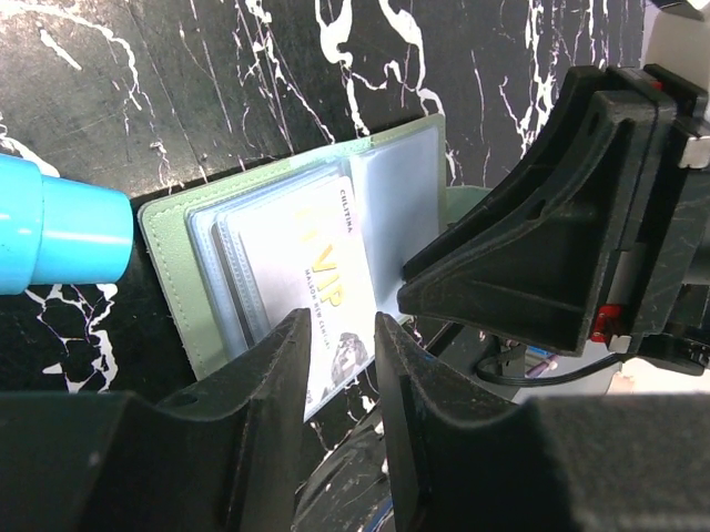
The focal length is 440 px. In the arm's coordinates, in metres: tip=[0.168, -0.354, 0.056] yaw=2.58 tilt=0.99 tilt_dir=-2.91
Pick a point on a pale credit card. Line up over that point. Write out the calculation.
Pale credit card: at (300, 266)
Where the gripper would land: (293, 306)
Offset right in the picture ≈ 0.003 m
Offset up in the picture ≈ 0.015 m
Picture right, in the arm's axes = (cos(yaw), sin(yaw)) = (cos(2.58), sin(2.58)) = (-0.846, 0.533)
Picture up, in the arm's axes = (-sin(yaw), cos(yaw)) = (-0.533, -0.846)
Move = offset right · picture right + offset up · picture up = 0.003 · (-0.846, 0.533) + 0.015 · (-0.533, -0.846) = (-0.011, -0.011) m
New position = tip + move = (0.168, -0.354) + (-0.011, -0.011) = (0.157, -0.365) m
Distance to move = √((-0.011)² + (-0.011)²) = 0.016 m
Already lined up (within 0.02 m)? 0.016 < 0.02, so yes
